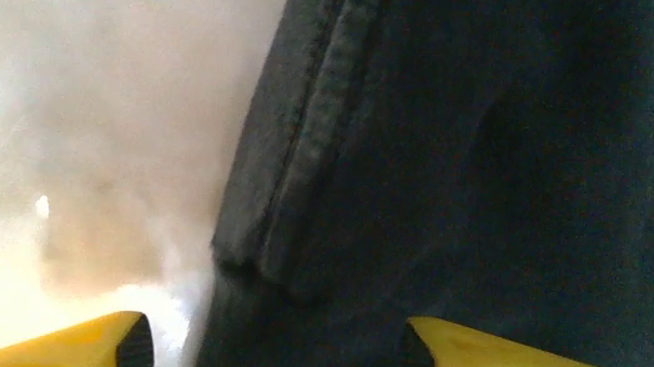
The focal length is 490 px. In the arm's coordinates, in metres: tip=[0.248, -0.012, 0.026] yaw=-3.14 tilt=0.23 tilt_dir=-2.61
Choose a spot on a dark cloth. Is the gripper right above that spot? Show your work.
Dark cloth: pixel (458, 152)
Spot straight below the gripper: (265, 304)
Error right in the image ≈ 0.043 m
Error up in the image ≈ 0.030 m
Image right, in the arm's axes = (cos(yaw), sin(yaw)) = (cos(-3.14), sin(-3.14)) = (-1.000, -0.002)
Image up, in the arm's axes = (-sin(yaw), cos(yaw)) = (0.002, -1.000)
Move = error right × image right + error up × image up = 0.043 × (-1.000, -0.002) + 0.030 × (0.002, -1.000) = (-0.043, -0.030) m
Goal = tip + move = (0.248, -0.012) + (-0.043, -0.030) = (0.205, -0.042) m
Distance to move = √((-0.043)² + (-0.030)²) = 0.052 m
Lined up (within 0.02 m)? 0.052 ≥ 0.02, so no
